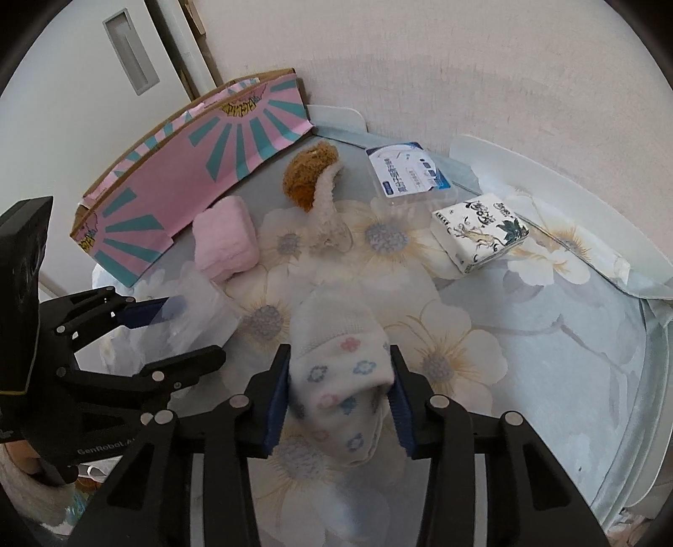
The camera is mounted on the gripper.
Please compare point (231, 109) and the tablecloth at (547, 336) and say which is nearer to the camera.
tablecloth at (547, 336)
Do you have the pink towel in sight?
Yes
